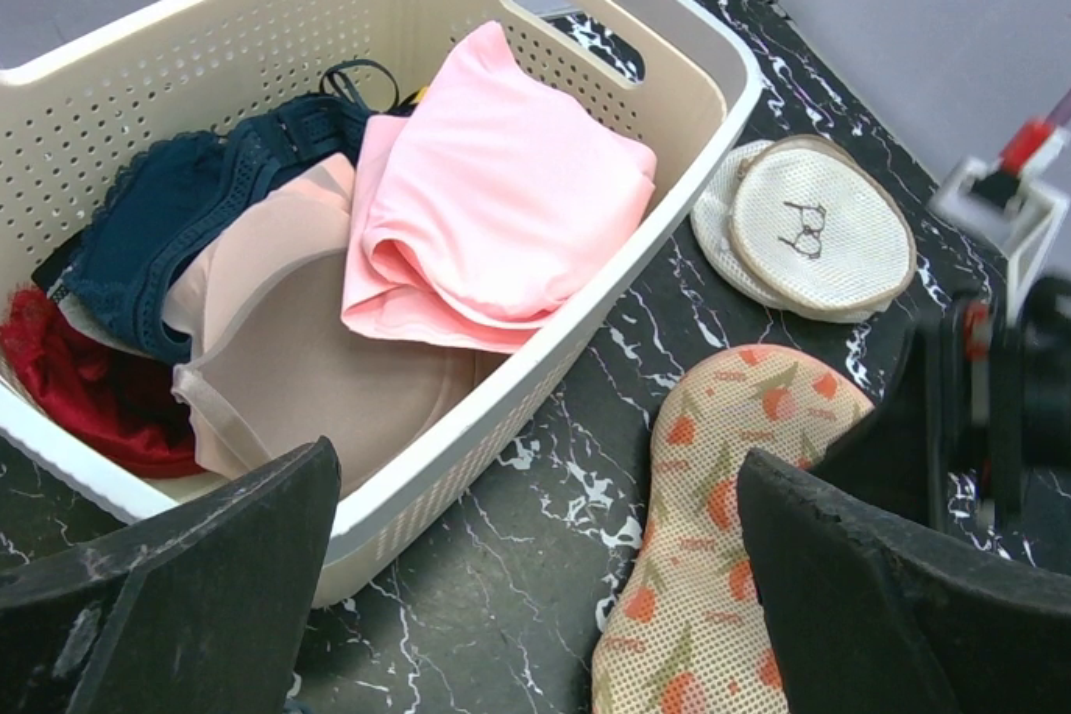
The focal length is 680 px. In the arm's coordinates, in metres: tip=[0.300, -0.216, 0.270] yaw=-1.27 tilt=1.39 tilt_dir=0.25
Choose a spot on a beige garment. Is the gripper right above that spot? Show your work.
Beige garment: pixel (284, 359)
Spot straight below the gripper: (427, 639)
Offset right in the image ≈ -0.086 m
Offset up in the image ≈ 0.105 m
Image right, in the arm's axes = (cos(yaw), sin(yaw)) = (cos(-1.27), sin(-1.27)) = (0.296, -0.955)
Image up, in the arm's axes = (-sin(yaw), cos(yaw)) = (0.955, 0.296)
Move = offset right · image right + offset up · image up = -0.086 · (0.296, -0.955) + 0.105 · (0.955, 0.296) = (0.075, 0.113) m
Goal = tip + move = (0.300, -0.216) + (0.075, 0.113) = (0.375, -0.103) m
Distance to move = √(0.075² + 0.113²) = 0.136 m
Lined up (within 0.02 m)? 0.136 ≥ 0.02, so no
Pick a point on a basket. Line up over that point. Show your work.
Basket: pixel (706, 94)
Spot straight below the gripper: (427, 639)
Offset right in the image ≈ 0.117 m
Offset up in the image ≈ 0.269 m
Image right, in the arm's axes = (cos(yaw), sin(yaw)) = (cos(-1.27), sin(-1.27)) = (0.296, -0.955)
Image up, in the arm's axes = (-sin(yaw), cos(yaw)) = (0.955, 0.296)
Move = offset right · image right + offset up · image up = 0.117 · (0.296, -0.955) + 0.269 · (0.955, 0.296) = (0.292, -0.032) m
Goal = tip + move = (0.300, -0.216) + (0.292, -0.032) = (0.592, -0.248) m
Distance to move = √(0.292² + (-0.032)²) = 0.294 m
Lined up before the move (within 0.02 m)? 0.294 ≥ 0.02, so no
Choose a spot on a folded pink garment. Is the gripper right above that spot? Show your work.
Folded pink garment: pixel (502, 187)
Spot straight below the gripper: (427, 639)
Offset right in the image ≈ 0.008 m
Offset up in the image ≈ 0.201 m
Image right, in the arm's axes = (cos(yaw), sin(yaw)) = (cos(-1.27), sin(-1.27)) = (0.296, -0.955)
Image up, in the arm's axes = (-sin(yaw), cos(yaw)) = (0.955, 0.296)
Move = offset right · image right + offset up · image up = 0.008 · (0.296, -0.955) + 0.201 · (0.955, 0.296) = (0.194, 0.052) m
Goal = tip + move = (0.300, -0.216) + (0.194, 0.052) = (0.494, -0.164) m
Distance to move = √(0.194² + 0.052²) = 0.201 m
Lined up (within 0.02 m)? 0.201 ≥ 0.02, so no
